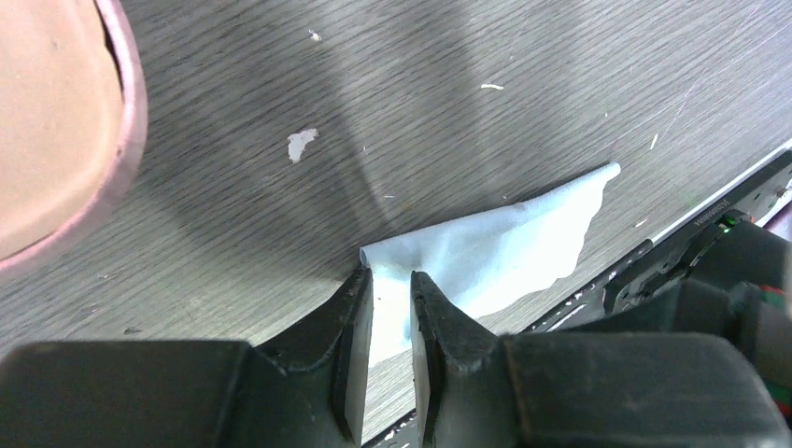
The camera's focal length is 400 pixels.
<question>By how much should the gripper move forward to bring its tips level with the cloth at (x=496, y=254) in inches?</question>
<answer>1.1 in</answer>
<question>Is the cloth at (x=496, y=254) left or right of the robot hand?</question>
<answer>right</answer>
